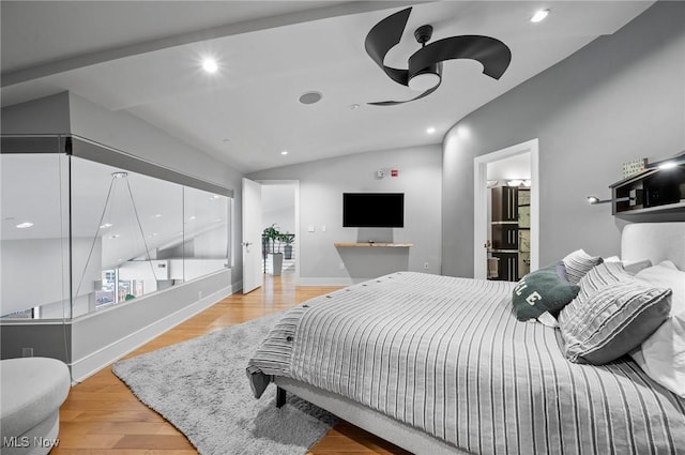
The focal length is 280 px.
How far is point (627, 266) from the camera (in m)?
1.693
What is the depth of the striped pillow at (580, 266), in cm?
188.0
